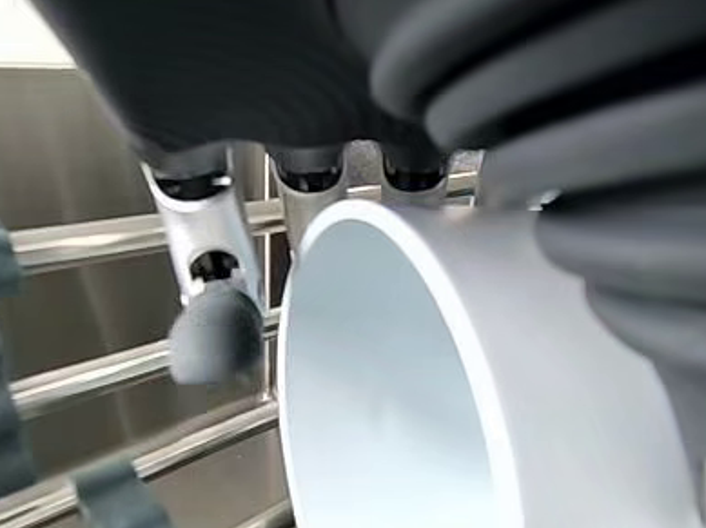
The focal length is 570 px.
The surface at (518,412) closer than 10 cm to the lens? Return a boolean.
true
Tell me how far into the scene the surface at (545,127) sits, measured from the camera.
around 6.2 cm
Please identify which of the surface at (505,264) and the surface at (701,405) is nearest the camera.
the surface at (701,405)
